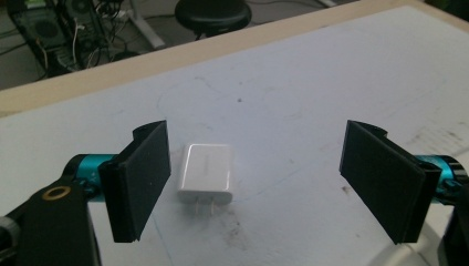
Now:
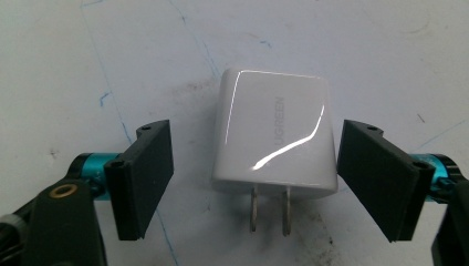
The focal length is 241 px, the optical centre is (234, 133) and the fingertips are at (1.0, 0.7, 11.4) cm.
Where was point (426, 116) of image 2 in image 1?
[294, 160]
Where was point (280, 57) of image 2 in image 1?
[217, 134]
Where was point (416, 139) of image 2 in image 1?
[287, 172]
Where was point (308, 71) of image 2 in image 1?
[231, 141]
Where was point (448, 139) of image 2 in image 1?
[305, 170]
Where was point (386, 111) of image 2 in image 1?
[272, 159]
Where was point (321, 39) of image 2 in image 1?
[239, 123]
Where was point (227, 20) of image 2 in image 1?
[189, 117]
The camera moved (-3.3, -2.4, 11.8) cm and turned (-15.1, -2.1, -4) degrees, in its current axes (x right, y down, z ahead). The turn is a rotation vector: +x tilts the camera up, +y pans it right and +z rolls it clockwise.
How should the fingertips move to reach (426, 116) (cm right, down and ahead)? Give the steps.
Match in image 1: (294, 160)
Lens distortion: small
Without the rotation = (294, 160) rotated by (15.1, 2.1, 4) degrees = (304, 101)
Parallax in x = 304 - 426 = -122 px
Pixels from centre = 304 - 234 = 70 px
Depth = (focal length * move right - pixels from centre * move ahead) / parallax = (241 * (-3.3) - 70 * 11.8) / (-122) = (-795.3 - 826) / (-122) = -1621.3 / (-122) = 13.3 cm
Right of the camera = (x - centre x) * depth / focal length = (426 - 234) * 13.3 / 241 = 10.6 cm
Down from the camera = (y - centre y) * depth / focal length = (116 - 133) * 13.3 / 241 = -0.9 cm
Offset = (right, down, depth) - fingertips = (10.6, -0.9, 13.3) - (1.0, 0.7, 11.4) = (9.6, -1.6, 1.9) cm
If I closed now, would that point be between the fingertips? no
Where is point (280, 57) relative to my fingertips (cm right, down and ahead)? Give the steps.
Match in image 1: (217, 134)
Lens distortion: small
Without the rotation = (217, 134) rotated by (15.1, 2.1, 4) degrees = (228, 68)
Parallax in x = 228 - 280 = -52 px
Pixels from centre = 228 - 234 = -6 px
Depth = (focal length * move right - pixels from centre * move ahead) / parallax = (241 * (-3.3) - (-6) * 11.8) / (-52) = (-795.3 - (-70.8)) / (-52) = -724.5 / (-52) = 13.9 cm
Right of the camera = (x - centre x) * depth / focal length = (280 - 234) * 13.9 / 241 = 2.7 cm
Down from the camera = (y - centre y) * depth / focal length = (57 - 133) * 13.9 / 241 = -4.4 cm
Offset = (right, down, depth) - fingertips = (2.7, -4.4, 13.9) - (1.0, 0.7, 11.4) = (1.7, -5.1, 2.5) cm
If I closed now, would that point be between the fingertips? no
